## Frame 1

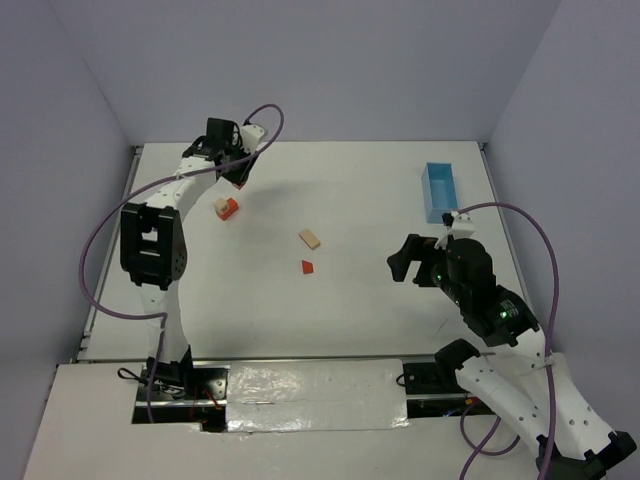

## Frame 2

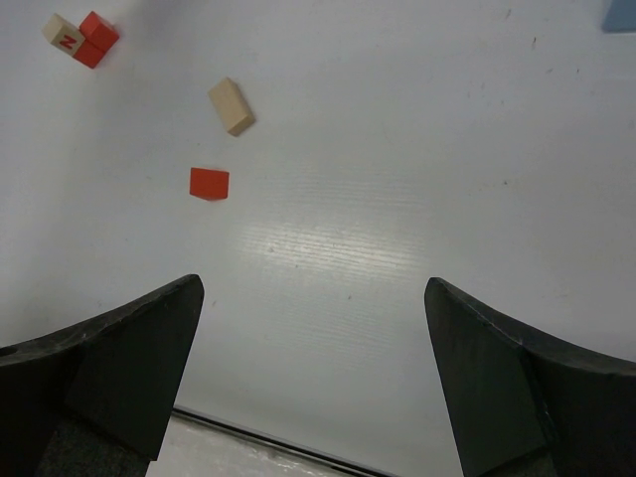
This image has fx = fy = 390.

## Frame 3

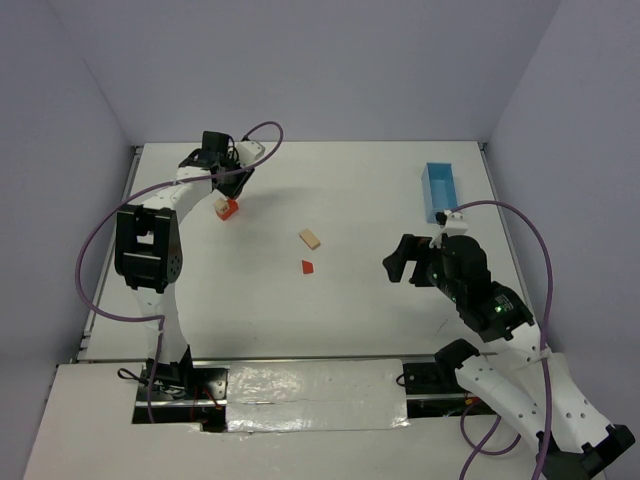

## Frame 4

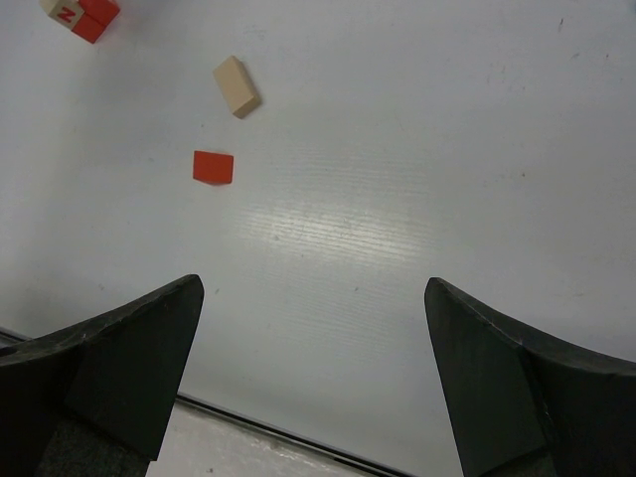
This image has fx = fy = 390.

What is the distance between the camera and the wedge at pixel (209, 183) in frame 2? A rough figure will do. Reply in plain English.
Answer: It's roughly 402 mm from the lens.
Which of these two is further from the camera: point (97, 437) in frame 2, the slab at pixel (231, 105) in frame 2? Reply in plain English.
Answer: The slab at pixel (231, 105) in frame 2 is farther.
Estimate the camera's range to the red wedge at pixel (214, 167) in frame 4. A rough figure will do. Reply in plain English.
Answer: Looks like 389 mm.
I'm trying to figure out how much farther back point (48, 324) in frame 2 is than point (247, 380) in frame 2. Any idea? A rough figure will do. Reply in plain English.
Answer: Looks like 111 mm.
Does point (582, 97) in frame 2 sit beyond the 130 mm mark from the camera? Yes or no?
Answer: Yes.
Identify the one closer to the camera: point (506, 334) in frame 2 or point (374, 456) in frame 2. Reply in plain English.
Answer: Point (506, 334) in frame 2, by the look of it.
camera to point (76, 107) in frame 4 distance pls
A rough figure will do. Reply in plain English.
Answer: Maybe 500 mm.
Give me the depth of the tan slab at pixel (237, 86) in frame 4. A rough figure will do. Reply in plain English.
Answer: About 388 mm from the camera.
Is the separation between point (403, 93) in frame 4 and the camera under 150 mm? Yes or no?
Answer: No.
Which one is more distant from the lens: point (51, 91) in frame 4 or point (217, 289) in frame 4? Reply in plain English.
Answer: Point (51, 91) in frame 4 is the more distant one.
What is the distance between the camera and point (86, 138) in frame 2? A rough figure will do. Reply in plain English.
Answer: 506 mm or so.
